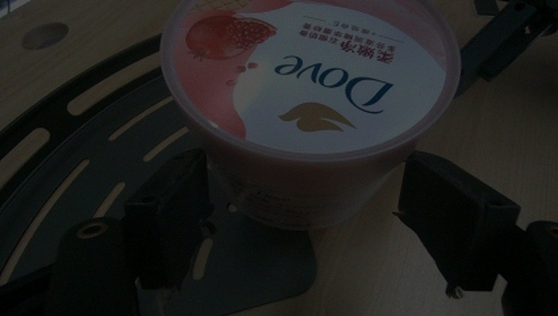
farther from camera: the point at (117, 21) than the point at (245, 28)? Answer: Yes.
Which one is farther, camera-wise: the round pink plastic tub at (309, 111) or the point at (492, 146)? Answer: The point at (492, 146).
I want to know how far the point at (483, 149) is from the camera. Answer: 20.7 cm.
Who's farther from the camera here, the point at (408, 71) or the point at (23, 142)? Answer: The point at (23, 142).
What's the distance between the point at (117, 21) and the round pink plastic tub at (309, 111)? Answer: 34.7 cm.
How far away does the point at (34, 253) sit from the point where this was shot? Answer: 18.3 cm.
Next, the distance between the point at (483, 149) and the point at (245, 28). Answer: 20.4 cm.
